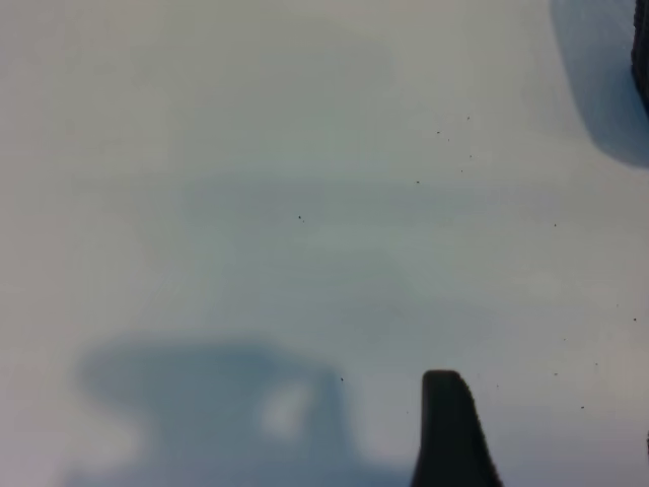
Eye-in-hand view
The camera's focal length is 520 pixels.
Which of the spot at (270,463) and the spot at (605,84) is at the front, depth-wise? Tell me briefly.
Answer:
That would be the spot at (270,463).
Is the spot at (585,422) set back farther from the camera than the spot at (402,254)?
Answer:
No.
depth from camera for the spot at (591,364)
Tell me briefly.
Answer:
It's 32 cm away.
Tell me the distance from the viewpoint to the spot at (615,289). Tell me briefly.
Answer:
Somewhere near 34 cm.
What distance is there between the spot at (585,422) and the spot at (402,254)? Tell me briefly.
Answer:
Approximately 14 cm.
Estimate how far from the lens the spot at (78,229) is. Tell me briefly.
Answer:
36 cm from the camera.
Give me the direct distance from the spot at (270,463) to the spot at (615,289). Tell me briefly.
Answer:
They're about 24 cm apart.
